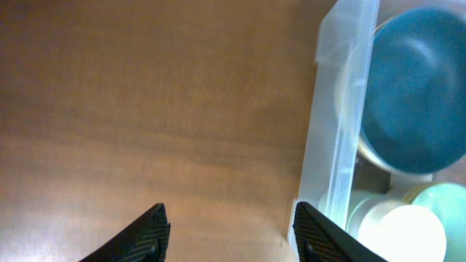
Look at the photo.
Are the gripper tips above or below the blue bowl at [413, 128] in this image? below
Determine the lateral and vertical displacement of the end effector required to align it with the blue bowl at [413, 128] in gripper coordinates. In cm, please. right by 26 cm and down by 7 cm
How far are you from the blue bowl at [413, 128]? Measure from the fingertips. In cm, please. approximately 36 cm
